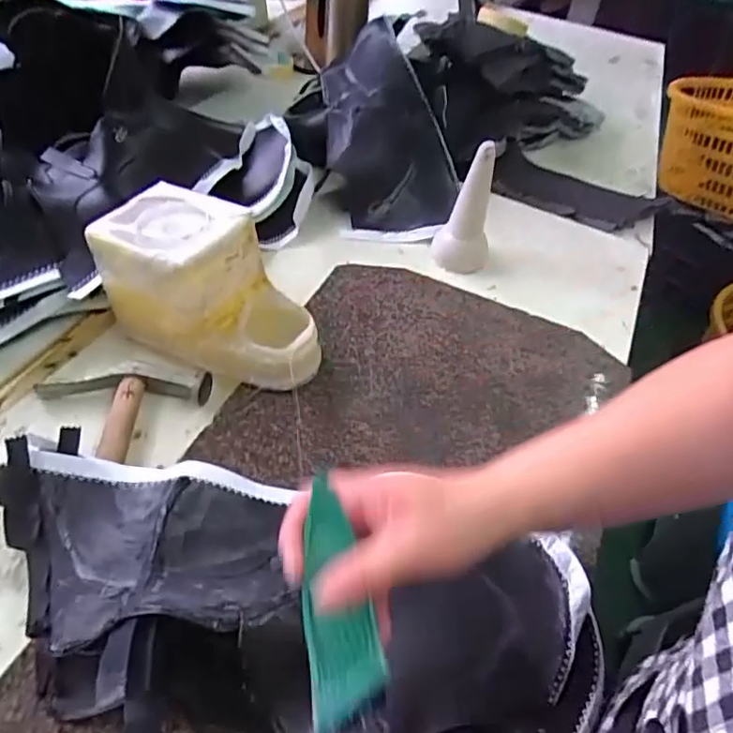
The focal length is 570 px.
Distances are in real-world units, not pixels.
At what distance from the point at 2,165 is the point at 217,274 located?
385 mm

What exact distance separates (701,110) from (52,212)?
203.6 centimetres

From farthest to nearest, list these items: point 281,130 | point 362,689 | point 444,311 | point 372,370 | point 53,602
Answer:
point 281,130 → point 444,311 → point 372,370 → point 53,602 → point 362,689

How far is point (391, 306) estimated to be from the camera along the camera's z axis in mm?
627

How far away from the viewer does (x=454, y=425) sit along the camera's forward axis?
0.53 meters

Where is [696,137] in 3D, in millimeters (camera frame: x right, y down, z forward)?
(1014, -703, 1738)

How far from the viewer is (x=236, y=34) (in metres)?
0.88

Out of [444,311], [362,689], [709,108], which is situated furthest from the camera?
[709,108]

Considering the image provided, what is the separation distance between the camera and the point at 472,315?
24.75 inches

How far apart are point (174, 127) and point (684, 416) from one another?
0.65 metres

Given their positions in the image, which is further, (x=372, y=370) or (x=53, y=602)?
(x=372, y=370)

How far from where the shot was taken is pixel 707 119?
5.917 ft

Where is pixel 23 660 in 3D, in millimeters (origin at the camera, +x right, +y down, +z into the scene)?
(-222, 190, 367)

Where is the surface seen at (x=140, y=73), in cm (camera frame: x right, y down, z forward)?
(-25.4, -32.9, 63.7)

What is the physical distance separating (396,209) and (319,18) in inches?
25.13

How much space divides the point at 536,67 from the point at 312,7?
1.432ft

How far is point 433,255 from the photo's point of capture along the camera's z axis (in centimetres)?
72.2

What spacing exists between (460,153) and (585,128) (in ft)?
1.12

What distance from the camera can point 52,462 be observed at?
43.0cm

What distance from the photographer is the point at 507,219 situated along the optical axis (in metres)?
0.80

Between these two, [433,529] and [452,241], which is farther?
[452,241]

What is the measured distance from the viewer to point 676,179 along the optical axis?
1.74m

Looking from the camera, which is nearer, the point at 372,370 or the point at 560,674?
the point at 560,674
